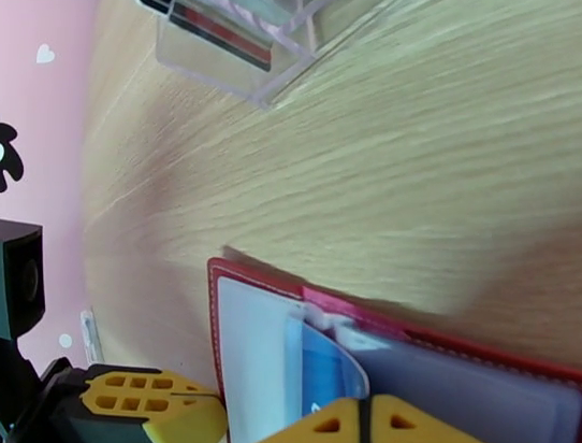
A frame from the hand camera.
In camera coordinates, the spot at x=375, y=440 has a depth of 7.2cm.
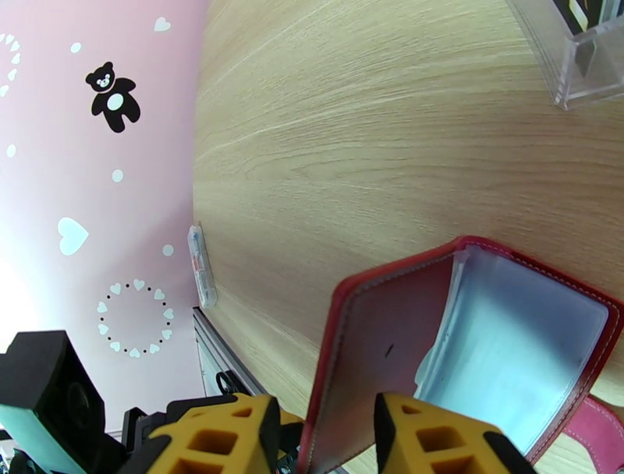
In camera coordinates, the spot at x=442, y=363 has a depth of 14.6cm.
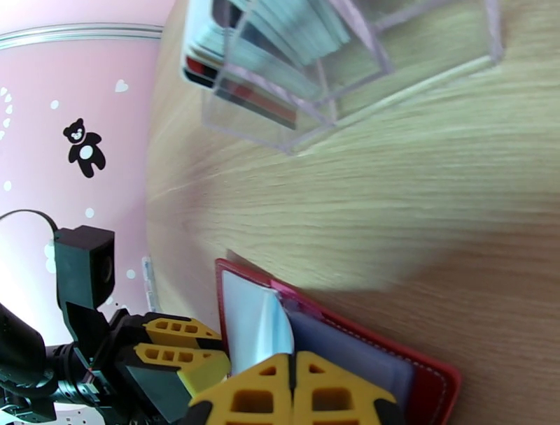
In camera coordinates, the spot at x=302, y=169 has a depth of 11.9cm.
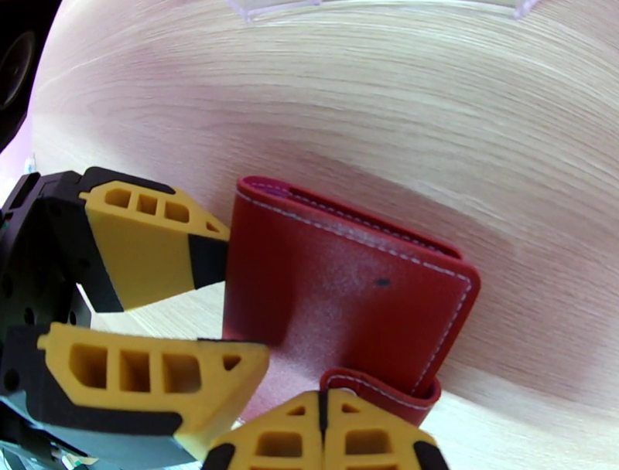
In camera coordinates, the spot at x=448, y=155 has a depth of 7.9cm.
